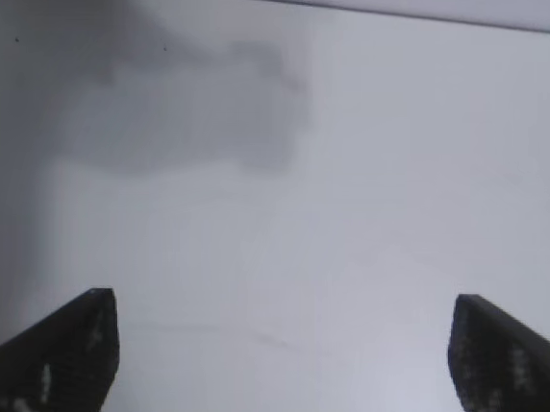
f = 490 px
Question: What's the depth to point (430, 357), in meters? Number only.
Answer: 0.253

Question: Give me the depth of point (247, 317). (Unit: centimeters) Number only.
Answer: 25.3

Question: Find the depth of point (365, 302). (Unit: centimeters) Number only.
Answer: 25.3

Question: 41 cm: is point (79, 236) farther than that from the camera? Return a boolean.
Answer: False

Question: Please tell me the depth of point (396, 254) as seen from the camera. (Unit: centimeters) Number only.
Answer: 25.2

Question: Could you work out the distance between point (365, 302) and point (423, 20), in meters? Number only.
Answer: 0.146

